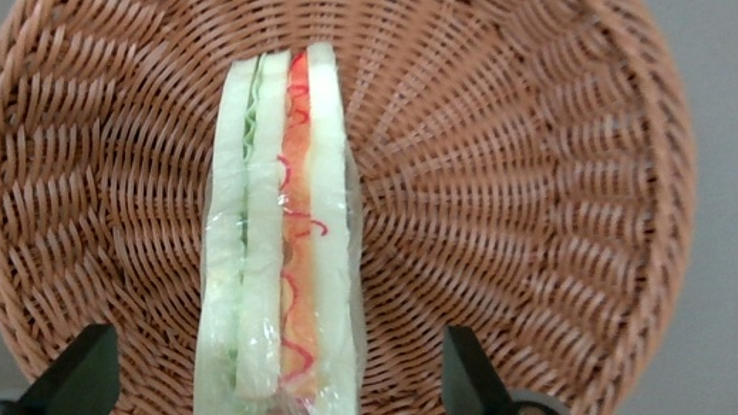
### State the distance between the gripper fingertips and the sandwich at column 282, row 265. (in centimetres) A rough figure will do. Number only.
2

